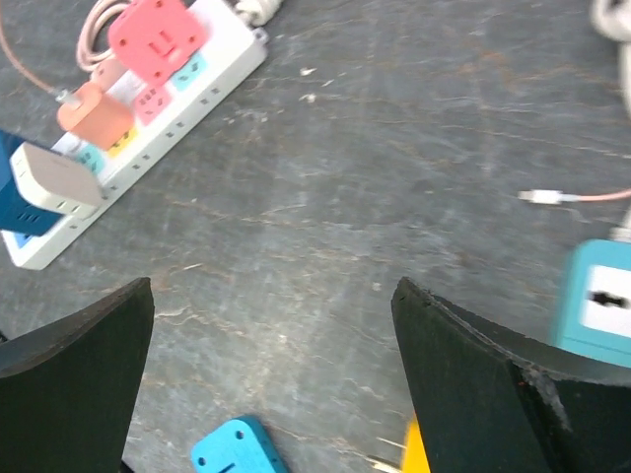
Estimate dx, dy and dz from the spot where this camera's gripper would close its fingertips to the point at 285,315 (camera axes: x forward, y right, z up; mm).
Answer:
(166, -7, -41)

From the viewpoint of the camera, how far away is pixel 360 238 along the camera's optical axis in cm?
31.0

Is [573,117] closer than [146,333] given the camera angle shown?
No

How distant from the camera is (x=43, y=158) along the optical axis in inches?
12.34

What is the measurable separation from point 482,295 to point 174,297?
23.3 centimetres

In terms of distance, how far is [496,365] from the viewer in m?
0.082

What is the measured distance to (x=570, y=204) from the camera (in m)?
0.276

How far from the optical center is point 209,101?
0.357 m

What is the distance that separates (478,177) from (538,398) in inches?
9.67

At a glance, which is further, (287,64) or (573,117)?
(287,64)

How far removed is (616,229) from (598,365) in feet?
0.748

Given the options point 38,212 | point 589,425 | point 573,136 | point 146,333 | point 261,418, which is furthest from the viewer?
point 38,212

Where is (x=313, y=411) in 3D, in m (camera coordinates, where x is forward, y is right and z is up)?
(0.296, -0.002, -0.121)

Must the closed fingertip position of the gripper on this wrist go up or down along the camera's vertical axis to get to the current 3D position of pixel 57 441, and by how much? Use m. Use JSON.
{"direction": "down", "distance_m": 0.024}

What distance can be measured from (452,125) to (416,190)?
5.2cm

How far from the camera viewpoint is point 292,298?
0.316 meters

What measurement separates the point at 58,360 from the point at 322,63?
1.048ft

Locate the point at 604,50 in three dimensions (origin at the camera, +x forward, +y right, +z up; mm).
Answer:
(288, 184, 119)

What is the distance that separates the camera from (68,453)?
0.083 m

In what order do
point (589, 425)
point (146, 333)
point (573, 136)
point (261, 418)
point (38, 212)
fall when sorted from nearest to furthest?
point (589, 425) → point (146, 333) → point (573, 136) → point (261, 418) → point (38, 212)

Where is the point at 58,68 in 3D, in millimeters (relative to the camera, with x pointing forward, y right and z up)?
(446, -285, 187)

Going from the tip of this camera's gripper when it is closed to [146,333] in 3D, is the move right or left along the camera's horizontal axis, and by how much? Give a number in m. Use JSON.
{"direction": "left", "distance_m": 0.041}

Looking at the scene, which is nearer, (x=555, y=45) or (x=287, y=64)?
(x=555, y=45)

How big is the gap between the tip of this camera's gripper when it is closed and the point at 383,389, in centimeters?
17.1

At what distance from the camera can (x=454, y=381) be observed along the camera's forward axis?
101 millimetres

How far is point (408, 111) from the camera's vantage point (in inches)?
12.52

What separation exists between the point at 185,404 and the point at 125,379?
23.2 cm
